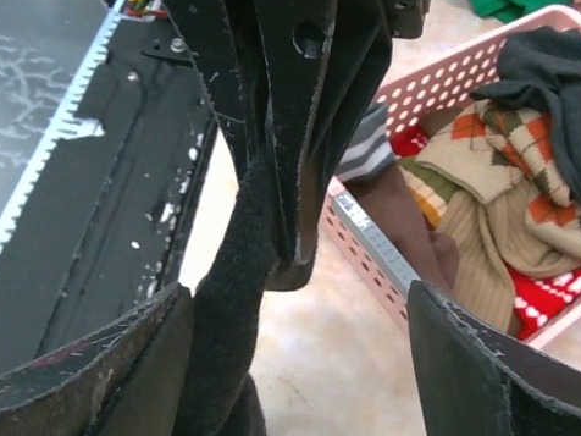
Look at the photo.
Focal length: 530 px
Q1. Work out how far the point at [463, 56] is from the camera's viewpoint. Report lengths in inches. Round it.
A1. The point at [463, 56] sits about 16 in away.

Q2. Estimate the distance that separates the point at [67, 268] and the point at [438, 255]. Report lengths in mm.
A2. Just about 262 mm.

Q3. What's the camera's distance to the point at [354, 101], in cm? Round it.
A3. I'd estimate 17 cm.

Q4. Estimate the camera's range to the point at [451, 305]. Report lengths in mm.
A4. The depth is 126 mm.

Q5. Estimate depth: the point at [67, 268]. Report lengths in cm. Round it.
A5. Roughly 39 cm.

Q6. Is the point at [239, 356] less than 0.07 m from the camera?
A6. no

